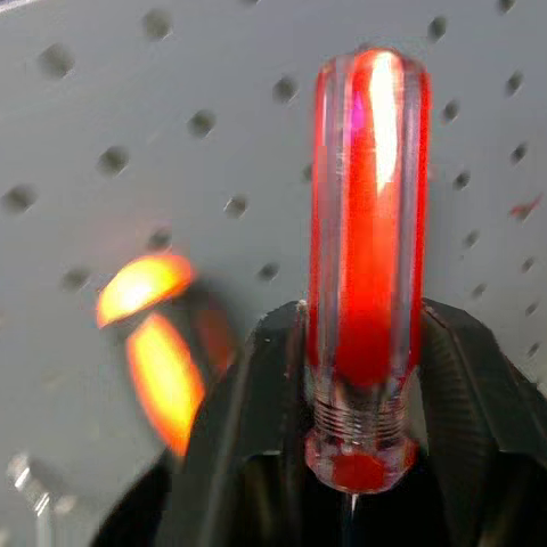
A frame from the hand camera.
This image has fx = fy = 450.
What is the depth value of the red-handled screwdriver, in millimetres?
about 79mm
Can you estimate how long the red-handled screwdriver is, in millimetres?
about 85mm
I need the width of the red-handled screwdriver. Answer in millimetres.
about 22mm
